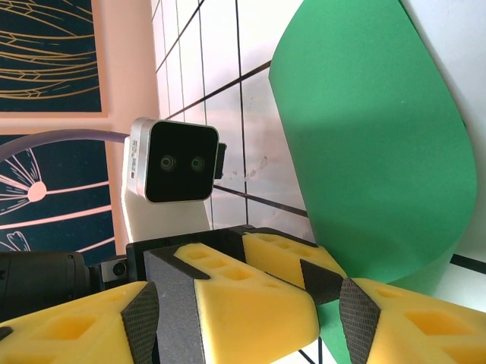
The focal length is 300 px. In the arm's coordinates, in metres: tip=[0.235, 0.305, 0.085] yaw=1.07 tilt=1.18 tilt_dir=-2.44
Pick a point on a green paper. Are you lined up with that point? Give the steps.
Green paper: at (377, 136)
Going straight down, the gripper lands at: (261, 293)
Error right in the image ≈ -0.018 m, ignoring height (the point only appears right of the landing spot because of the viewpoint)
Error up in the image ≈ 0.049 m
Image right, in the arm's axes = (cos(yaw), sin(yaw)) = (cos(1.07), sin(1.07)) = (0.480, 0.877)
Image up, in the arm's axes = (-sin(yaw), cos(yaw)) = (-0.877, 0.480)
Move = error right × image right + error up × image up = -0.018 × (0.480, 0.877) + 0.049 × (-0.877, 0.480) = (-0.052, 0.008) m
Target = tip + move = (0.235, 0.305) + (-0.052, 0.008) = (0.183, 0.313) m
Length of the move = √((-0.052)² + 0.008²) = 0.053 m
Lined up (within 0.02 m)? 0.053 ≥ 0.02, so no
